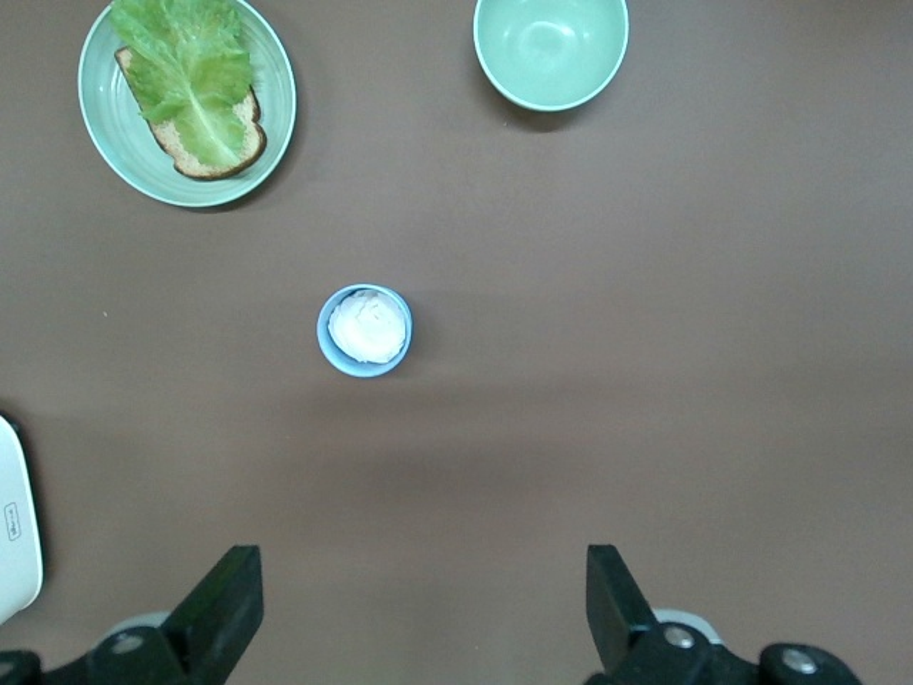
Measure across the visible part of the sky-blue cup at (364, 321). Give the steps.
Real size ≈ 8.9 cm
Opposite edges: (364, 284), (364, 377)
Size in pixels = 377 − 284 = 93 px
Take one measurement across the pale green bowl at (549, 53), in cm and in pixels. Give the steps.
Real size ≈ 12.7 cm
Opposite edges: (478, 55), (622, 55)
Size in pixels = 622 − 478 = 144 px
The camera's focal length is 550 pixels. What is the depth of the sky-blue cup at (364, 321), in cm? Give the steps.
Depth = focal length × real size / size in pixels = 550 × 8.9 / 93 = 52.6 cm
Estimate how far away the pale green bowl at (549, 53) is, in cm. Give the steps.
Depth = focal length × real size / size in pixels = 550 × 12.7 / 144 = 48.5 cm
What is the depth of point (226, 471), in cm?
59.4
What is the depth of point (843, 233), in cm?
55.7
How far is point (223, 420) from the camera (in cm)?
58.4
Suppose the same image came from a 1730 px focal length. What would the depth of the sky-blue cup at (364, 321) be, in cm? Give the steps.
Depth = focal length × real size / size in pixels = 1730 × 8.9 / 93 = 165.6 cm
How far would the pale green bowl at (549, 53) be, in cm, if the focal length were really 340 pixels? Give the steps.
Depth = focal length × real size / size in pixels = 340 × 12.7 / 144 = 30.0 cm
